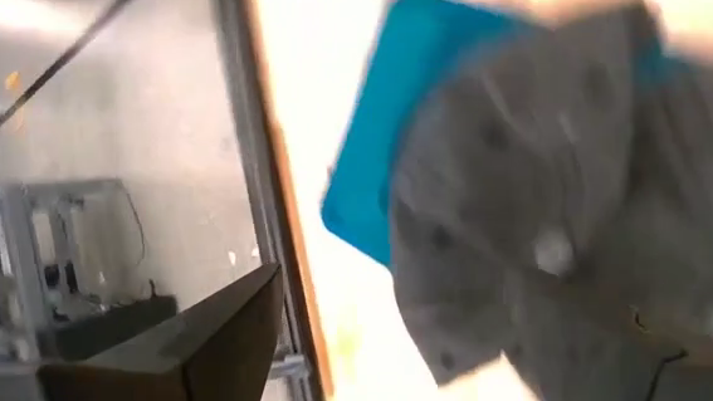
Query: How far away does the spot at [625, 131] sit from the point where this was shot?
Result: 15.6 cm.
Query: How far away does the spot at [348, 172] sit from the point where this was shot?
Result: 33.6 cm.
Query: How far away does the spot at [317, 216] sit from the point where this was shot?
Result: 42.4 cm.
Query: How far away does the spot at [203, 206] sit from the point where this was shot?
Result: 202.1 cm.
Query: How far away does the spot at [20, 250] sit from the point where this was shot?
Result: 220.1 cm.
